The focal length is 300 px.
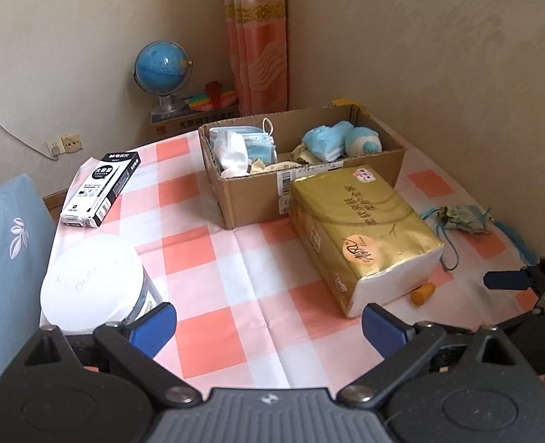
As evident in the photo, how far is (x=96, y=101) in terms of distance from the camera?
103.2 cm

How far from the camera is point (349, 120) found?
0.429 meters

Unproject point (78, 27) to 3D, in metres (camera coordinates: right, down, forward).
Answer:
(-0.746, -0.766, 0.797)

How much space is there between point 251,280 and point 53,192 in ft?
4.622

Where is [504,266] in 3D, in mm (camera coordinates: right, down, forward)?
(272, 48, 272)

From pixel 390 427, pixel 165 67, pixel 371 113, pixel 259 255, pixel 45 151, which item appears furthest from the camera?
pixel 45 151

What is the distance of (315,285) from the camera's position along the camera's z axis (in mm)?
275

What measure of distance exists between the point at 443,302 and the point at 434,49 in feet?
1.186

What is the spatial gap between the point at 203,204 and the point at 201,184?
0.042m

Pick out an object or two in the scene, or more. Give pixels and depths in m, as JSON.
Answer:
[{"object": "gold tissue pack", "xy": [362, 234], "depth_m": 0.237}, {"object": "cardboard box", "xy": [252, 197], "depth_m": 0.306}, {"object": "white-lidded tub", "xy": [91, 282], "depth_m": 0.201}, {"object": "orange foam earplug", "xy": [423, 293], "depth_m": 0.246}, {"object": "globe", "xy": [163, 70], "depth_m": 0.904}, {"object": "black-and-white carton", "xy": [101, 189], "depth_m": 0.372}]

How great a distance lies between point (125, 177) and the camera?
408 millimetres

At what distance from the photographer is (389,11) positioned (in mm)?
400

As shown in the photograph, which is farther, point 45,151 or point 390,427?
point 45,151

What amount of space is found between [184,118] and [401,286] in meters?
0.979

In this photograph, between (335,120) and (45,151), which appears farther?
(45,151)

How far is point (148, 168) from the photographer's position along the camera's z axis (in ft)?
1.430

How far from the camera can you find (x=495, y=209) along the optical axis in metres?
0.333

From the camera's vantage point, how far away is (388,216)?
0.827ft
